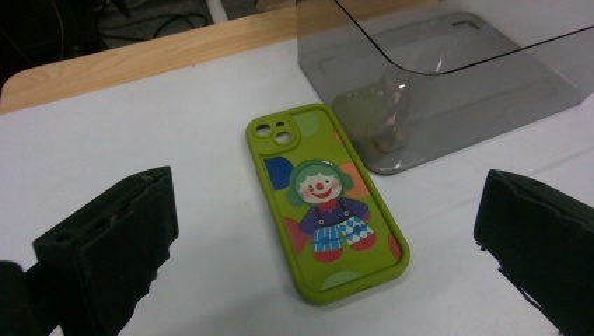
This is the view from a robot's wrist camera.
**More than 5 inches wide: is that true of the green case? Return a boolean.**
false

**From the camera, how far is the green case in inches?**
7.6 inches

**How far does the cartoon clown lie from the point of view of this shot in inches?**
8.0 inches

